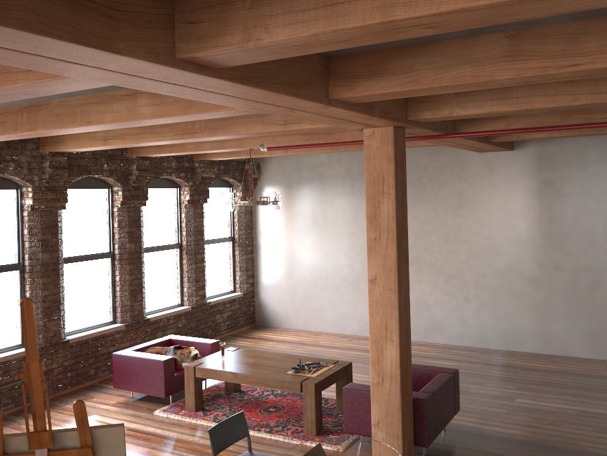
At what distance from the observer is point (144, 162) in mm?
8959

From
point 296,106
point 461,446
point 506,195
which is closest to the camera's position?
point 296,106

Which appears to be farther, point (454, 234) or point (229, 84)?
point (454, 234)

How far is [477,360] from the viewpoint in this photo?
8985 millimetres

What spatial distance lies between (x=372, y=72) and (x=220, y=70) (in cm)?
119

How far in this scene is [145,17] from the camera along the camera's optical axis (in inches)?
98.9

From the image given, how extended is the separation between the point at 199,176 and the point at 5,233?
3372 mm

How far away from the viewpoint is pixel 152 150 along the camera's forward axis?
8.65 meters

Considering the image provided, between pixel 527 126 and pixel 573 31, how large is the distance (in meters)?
3.03

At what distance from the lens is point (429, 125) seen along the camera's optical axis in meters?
5.74

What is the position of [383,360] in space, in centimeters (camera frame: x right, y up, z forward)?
(71, -118, 546)

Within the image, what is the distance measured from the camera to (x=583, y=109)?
19.1 feet

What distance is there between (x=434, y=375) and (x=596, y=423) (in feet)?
5.84

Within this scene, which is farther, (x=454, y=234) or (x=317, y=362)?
(x=454, y=234)

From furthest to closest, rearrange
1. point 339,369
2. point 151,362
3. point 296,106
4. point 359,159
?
1. point 359,159
2. point 151,362
3. point 339,369
4. point 296,106

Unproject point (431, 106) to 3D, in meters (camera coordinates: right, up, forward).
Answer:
(1.09, 1.03, 5.09)

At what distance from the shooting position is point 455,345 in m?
9.88

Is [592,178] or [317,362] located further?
[592,178]

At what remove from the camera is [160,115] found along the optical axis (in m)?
4.67

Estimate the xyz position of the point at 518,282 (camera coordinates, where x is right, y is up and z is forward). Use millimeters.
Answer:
(3298, -835, 9354)

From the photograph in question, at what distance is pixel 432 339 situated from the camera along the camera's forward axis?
1011cm

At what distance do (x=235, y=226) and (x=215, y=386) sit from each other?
3962mm

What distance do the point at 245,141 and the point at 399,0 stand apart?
5.82 meters
